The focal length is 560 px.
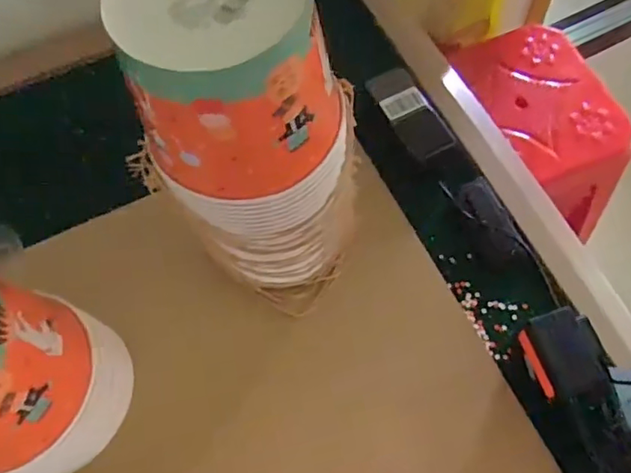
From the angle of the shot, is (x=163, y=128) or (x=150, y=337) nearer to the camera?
(x=163, y=128)

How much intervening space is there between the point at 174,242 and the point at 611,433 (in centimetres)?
48.2

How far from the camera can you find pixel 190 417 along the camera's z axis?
0.614 m

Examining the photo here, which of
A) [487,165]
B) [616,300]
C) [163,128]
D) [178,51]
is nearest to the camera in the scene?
[178,51]

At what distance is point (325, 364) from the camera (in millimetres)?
612

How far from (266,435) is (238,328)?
0.119 meters

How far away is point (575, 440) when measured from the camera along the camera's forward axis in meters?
0.515

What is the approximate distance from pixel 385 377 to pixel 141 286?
285mm

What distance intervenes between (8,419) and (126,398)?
141 millimetres

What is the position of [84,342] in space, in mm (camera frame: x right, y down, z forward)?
(-205, 94, 510)

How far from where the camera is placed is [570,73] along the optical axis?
0.914 metres

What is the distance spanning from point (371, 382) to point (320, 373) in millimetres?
57

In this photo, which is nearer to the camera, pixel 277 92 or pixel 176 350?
pixel 277 92

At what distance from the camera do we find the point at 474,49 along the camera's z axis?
1.060 metres

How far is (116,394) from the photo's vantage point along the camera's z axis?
545 millimetres

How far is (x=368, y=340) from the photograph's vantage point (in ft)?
1.980

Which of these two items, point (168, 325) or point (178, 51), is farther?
point (168, 325)

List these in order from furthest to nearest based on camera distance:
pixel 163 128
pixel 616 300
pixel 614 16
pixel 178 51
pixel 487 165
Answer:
pixel 614 16
pixel 487 165
pixel 616 300
pixel 163 128
pixel 178 51

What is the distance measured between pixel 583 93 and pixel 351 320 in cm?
60.0

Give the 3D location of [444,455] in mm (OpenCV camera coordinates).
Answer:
(131, 223, 561)

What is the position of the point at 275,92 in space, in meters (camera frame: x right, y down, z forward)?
(-0.025, -0.093, 0.363)

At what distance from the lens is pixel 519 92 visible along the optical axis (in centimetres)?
94.7

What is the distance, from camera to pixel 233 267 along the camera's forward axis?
632mm
